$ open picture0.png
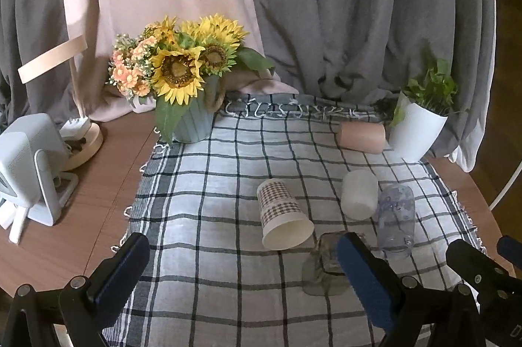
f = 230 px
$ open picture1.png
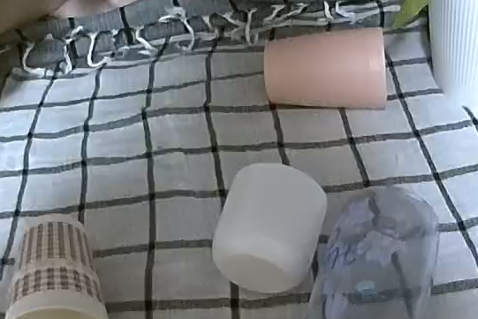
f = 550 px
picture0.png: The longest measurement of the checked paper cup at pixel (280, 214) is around 4.0 in.
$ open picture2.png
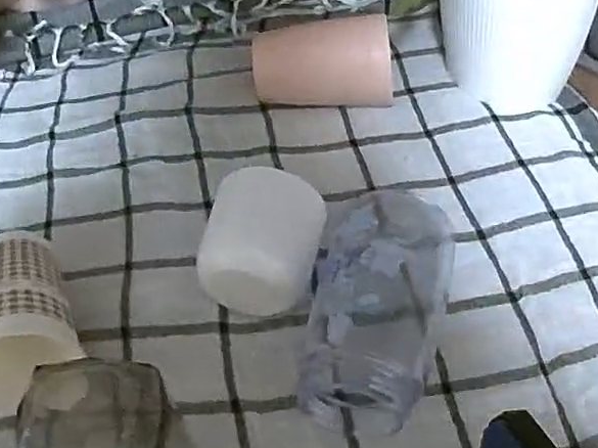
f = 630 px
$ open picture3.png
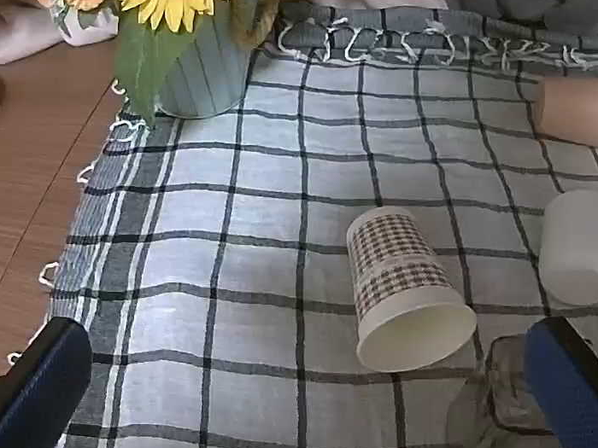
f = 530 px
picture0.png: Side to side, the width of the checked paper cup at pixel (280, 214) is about 2.4 in.
